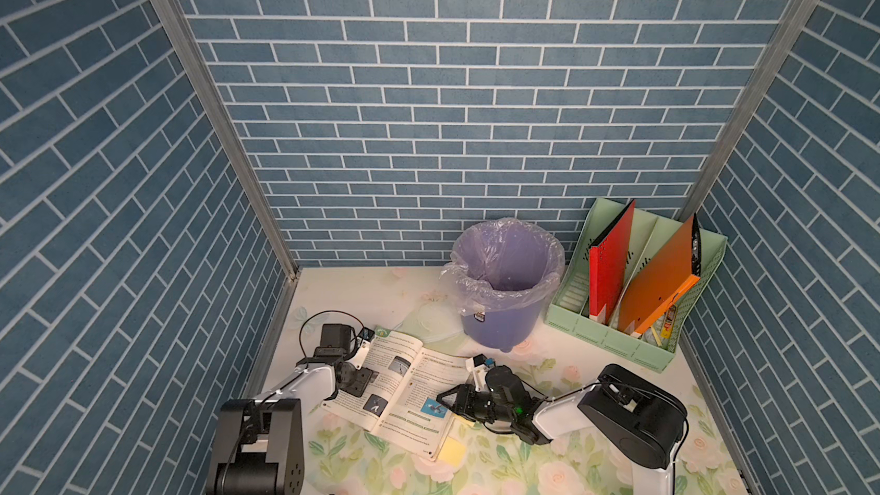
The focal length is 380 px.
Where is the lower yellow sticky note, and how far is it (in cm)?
(453, 453), 86.5 cm
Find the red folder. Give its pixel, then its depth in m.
(609, 254), 0.884 m
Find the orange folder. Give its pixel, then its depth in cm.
(675, 267), 80.1 cm
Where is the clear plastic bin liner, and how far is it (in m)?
(498, 263), 1.025 m
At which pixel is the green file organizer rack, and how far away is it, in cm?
(645, 234), 102.8 cm
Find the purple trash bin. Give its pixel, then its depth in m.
(504, 270), 1.045 m
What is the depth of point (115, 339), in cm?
62.1
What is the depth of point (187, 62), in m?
0.786
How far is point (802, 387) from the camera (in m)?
0.748
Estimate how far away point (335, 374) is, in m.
0.683
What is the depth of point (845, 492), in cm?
66.4
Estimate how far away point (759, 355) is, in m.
0.848
